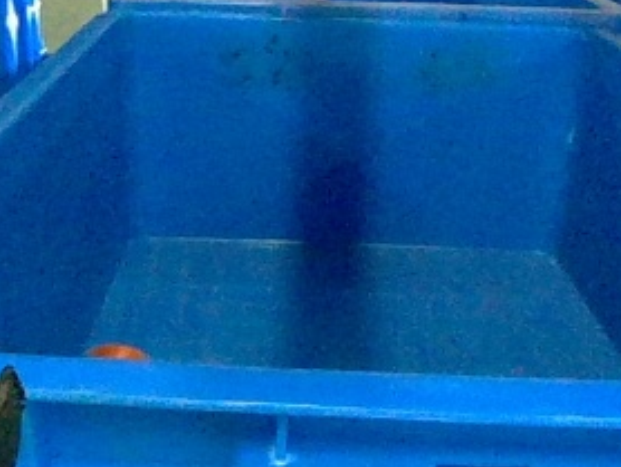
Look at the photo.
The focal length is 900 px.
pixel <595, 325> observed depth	0.542 m.
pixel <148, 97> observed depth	0.576 m.
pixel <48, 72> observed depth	0.409 m.
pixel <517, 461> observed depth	0.188 m.
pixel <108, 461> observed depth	0.188 m.
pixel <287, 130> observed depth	0.591 m.
